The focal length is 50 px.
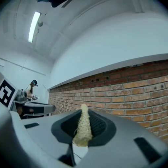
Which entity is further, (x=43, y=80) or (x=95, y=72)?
(x=43, y=80)

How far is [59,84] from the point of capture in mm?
1100

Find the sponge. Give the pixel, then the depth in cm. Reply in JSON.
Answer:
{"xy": [82, 126], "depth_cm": 7.9}

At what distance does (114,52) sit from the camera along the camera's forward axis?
1.219 feet

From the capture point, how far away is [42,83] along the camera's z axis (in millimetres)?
1994

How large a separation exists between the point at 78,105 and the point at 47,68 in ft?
8.832

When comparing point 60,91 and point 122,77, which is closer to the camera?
point 122,77

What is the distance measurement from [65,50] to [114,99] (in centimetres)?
209.5

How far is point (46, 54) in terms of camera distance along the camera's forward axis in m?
2.050

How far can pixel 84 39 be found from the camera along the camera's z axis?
857 mm

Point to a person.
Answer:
(31,89)

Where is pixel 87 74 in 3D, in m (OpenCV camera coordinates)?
(0.037, -0.112, 0.588)

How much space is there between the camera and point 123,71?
16.09 inches

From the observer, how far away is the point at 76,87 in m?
0.802

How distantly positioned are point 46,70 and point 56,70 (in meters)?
1.333

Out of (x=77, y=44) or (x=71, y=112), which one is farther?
(x=77, y=44)

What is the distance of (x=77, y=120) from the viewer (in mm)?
89

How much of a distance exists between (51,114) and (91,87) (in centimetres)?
169.3

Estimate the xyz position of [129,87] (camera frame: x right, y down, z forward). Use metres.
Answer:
(0.399, 0.026, 0.348)
